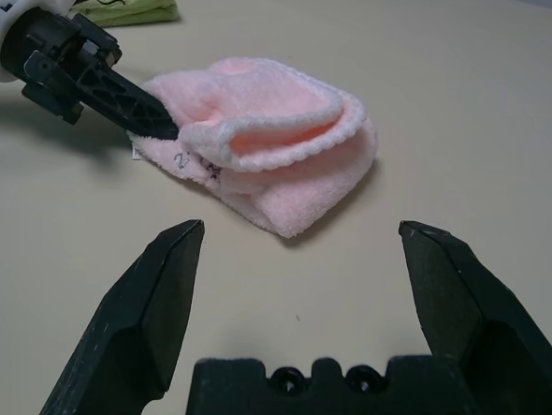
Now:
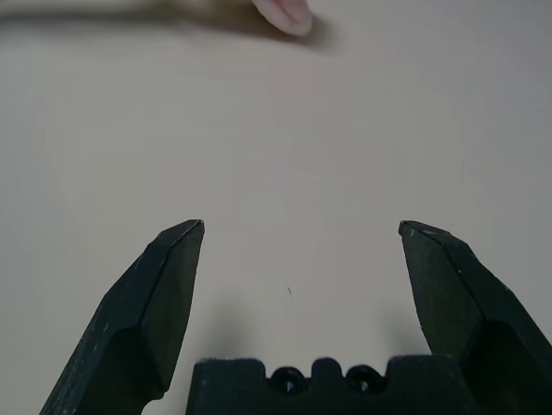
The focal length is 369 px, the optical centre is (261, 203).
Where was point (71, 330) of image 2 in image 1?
hidden
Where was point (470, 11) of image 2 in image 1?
[439, 30]
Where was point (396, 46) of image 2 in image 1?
[371, 69]
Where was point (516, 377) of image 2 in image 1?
on the gripper
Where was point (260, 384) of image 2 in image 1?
on the gripper
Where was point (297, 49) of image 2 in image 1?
hidden
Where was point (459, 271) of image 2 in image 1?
on the gripper
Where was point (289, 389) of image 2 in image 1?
on the gripper
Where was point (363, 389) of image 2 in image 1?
on the gripper
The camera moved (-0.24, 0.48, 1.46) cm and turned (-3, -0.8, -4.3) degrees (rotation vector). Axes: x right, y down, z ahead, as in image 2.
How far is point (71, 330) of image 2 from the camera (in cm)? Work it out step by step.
Same point in image 1: hidden, so can't triangulate
Estimated depth ~ 13.8 cm
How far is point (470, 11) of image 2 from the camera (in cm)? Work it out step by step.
Same point in image 1: (439, 30)
Lens distortion: small
Corrected for the turn = (439, 30) rotated by (3, 0.8, 4.3) degrees = (464, 19)
Parallax in y = 19 - 11 = 8 px, too small to triangulate
Estimated depth ~ 55.0 cm
